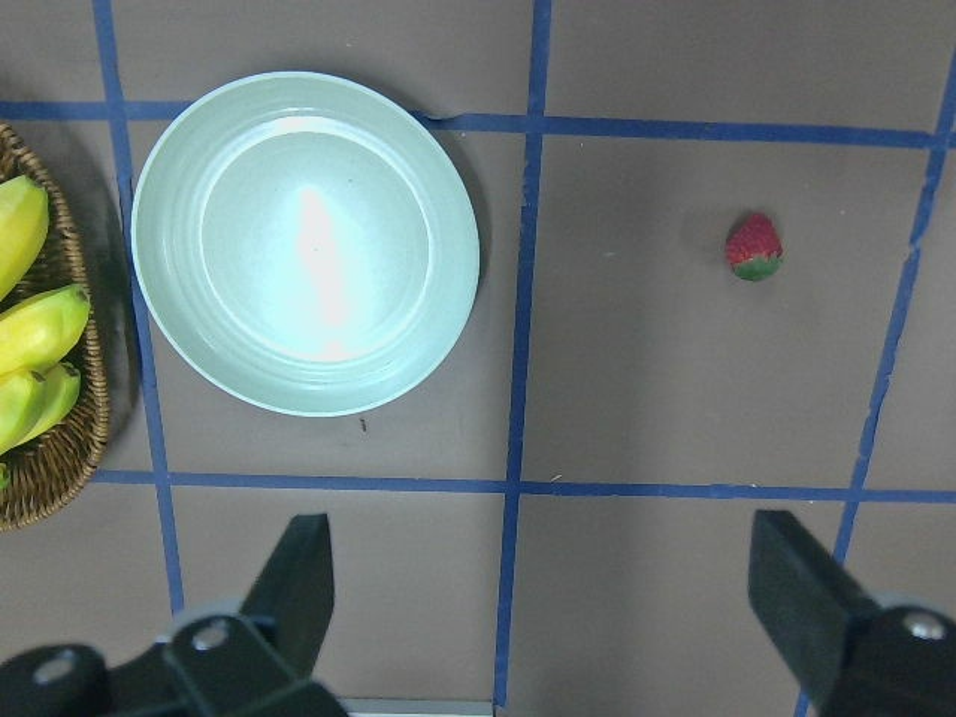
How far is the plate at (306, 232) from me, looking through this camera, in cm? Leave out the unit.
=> 41.2
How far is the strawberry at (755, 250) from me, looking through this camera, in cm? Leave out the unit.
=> 39.9
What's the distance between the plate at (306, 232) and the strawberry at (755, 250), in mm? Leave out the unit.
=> 260
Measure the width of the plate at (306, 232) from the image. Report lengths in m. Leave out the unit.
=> 0.194
